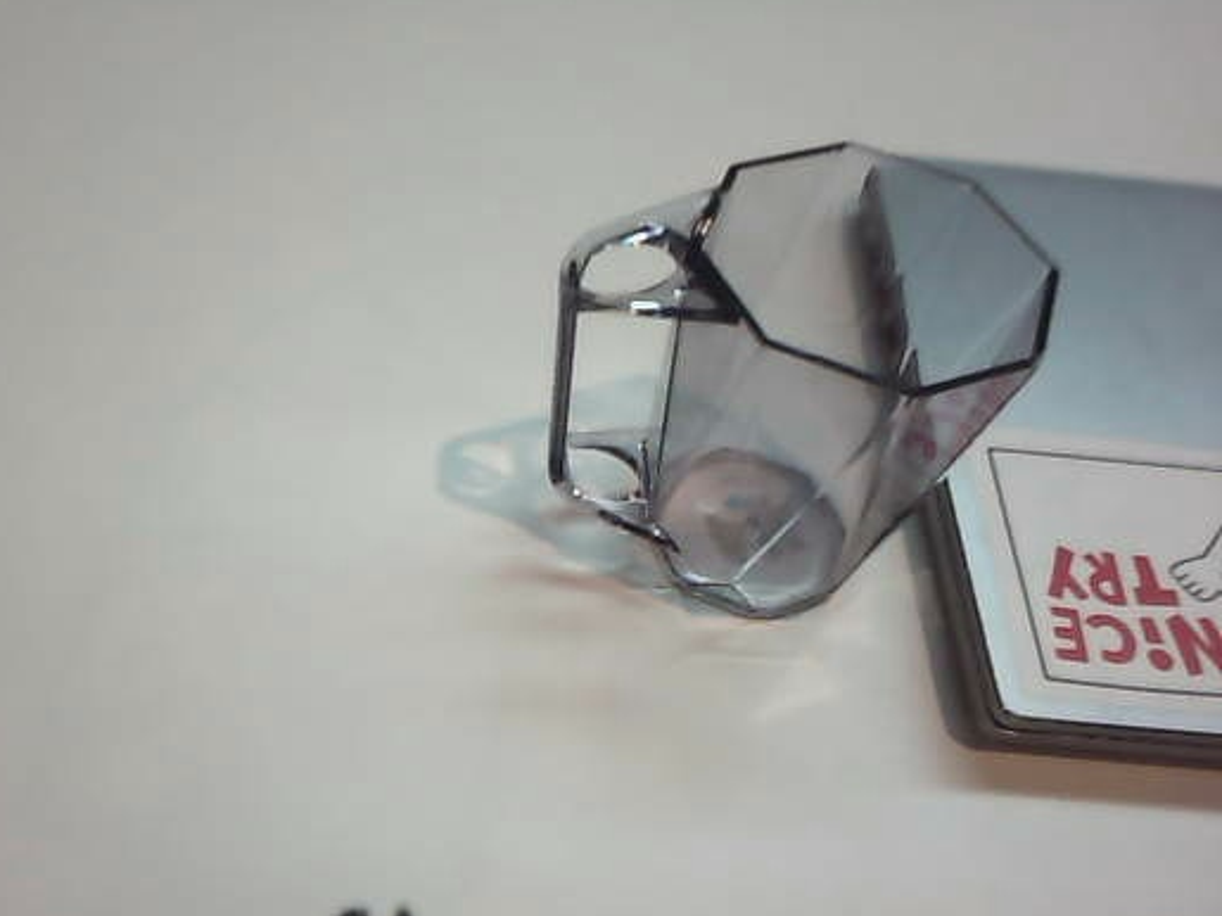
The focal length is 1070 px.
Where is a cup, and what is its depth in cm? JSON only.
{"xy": [850, 302], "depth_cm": 26.7}
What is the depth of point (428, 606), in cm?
29.8
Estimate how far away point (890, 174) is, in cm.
25.3
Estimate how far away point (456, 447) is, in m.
0.331
